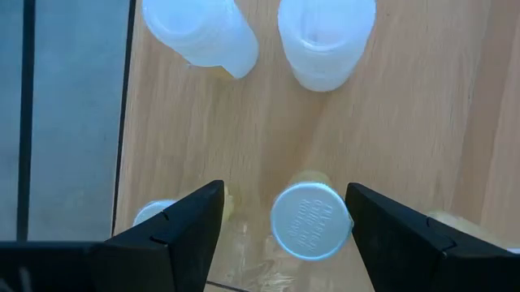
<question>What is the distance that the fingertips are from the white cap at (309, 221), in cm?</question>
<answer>Around 2.2 centimeters</answer>
